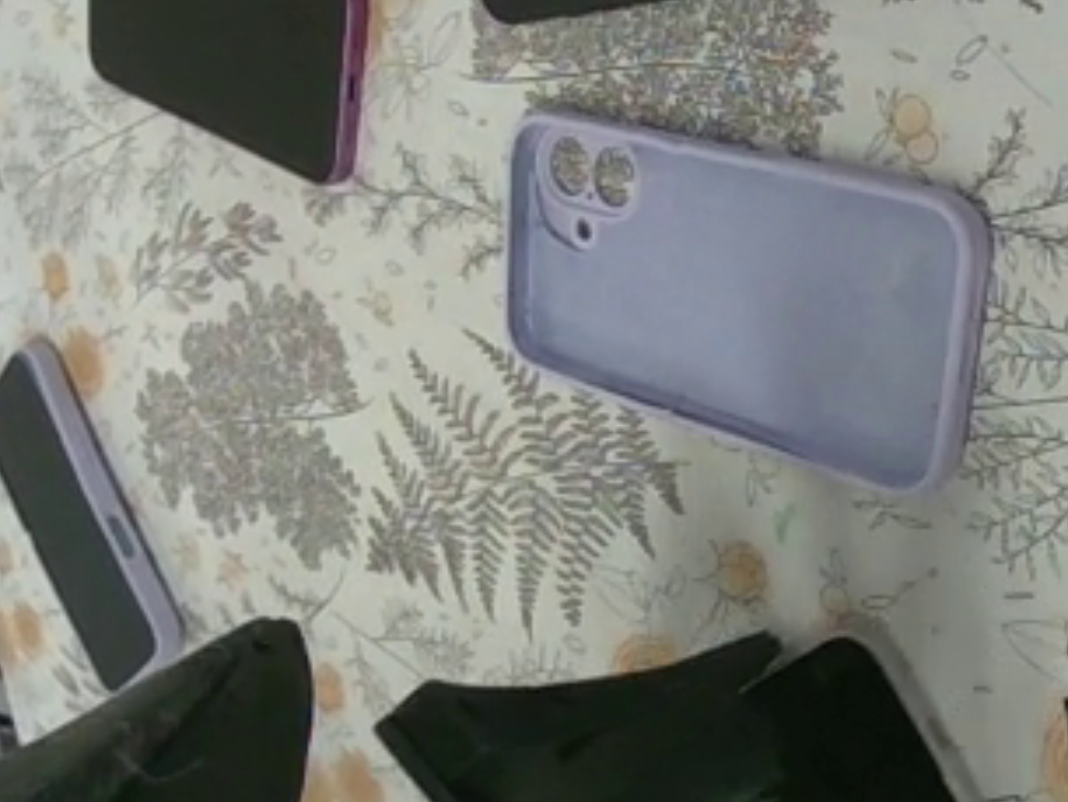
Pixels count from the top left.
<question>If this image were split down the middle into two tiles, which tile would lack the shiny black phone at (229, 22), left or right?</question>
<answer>Right.</answer>
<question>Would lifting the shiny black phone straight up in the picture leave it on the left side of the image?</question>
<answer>Yes.</answer>
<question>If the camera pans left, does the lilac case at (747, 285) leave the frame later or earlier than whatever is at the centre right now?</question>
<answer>Earlier.</answer>
